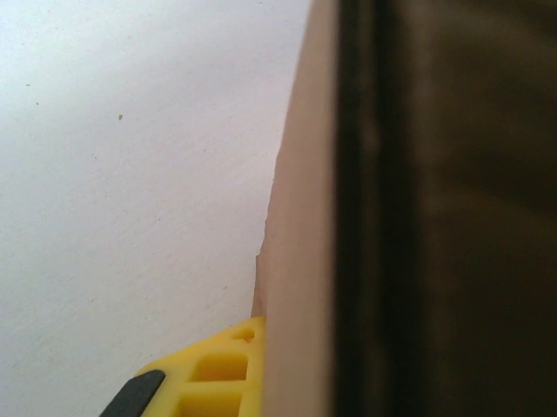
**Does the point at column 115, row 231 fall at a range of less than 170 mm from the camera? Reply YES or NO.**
YES

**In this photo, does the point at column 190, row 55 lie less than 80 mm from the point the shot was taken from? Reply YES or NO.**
NO

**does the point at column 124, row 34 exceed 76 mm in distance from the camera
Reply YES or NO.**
YES

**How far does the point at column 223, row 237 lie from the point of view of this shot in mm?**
Around 118 mm

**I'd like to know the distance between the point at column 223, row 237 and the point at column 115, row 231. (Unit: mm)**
Around 37 mm

